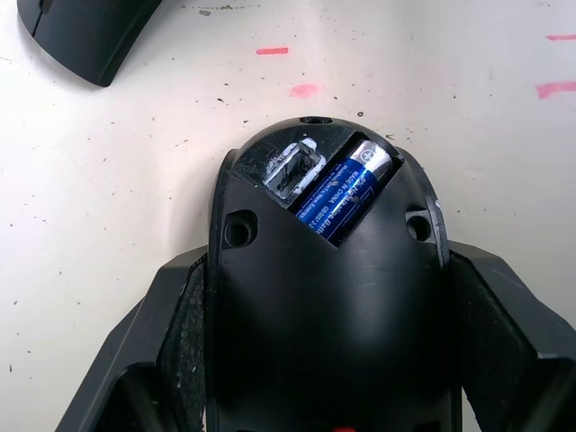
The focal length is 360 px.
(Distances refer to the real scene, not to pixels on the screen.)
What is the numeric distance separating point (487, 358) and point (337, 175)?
4.9 cm

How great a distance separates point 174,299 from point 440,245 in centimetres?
6.0

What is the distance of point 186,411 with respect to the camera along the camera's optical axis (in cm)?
6.6

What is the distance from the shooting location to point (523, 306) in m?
0.062

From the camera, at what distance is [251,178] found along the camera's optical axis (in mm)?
84

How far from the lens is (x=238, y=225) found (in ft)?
0.267

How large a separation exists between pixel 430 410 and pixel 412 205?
4.5 centimetres

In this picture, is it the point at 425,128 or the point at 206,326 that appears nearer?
the point at 206,326

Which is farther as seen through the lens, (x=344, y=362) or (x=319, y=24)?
(x=319, y=24)

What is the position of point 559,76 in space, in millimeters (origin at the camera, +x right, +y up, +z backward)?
(97, 50, -125)

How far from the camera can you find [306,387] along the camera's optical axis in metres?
0.073

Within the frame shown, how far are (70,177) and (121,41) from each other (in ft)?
0.155

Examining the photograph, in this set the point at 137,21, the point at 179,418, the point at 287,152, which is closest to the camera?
the point at 179,418

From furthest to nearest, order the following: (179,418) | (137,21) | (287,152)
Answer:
1. (137,21)
2. (287,152)
3. (179,418)

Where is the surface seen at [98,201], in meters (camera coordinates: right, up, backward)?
(-0.060, 0.005, -0.111)

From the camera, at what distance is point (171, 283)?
0.072 m

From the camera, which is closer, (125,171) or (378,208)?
(378,208)

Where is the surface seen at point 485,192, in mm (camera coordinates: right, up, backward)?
(65, 8, -116)

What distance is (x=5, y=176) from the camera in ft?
0.374

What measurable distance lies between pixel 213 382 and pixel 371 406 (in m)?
0.034

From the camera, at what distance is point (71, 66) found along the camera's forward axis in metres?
0.116

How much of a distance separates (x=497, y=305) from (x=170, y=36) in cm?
13.0

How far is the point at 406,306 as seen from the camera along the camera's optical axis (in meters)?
0.076
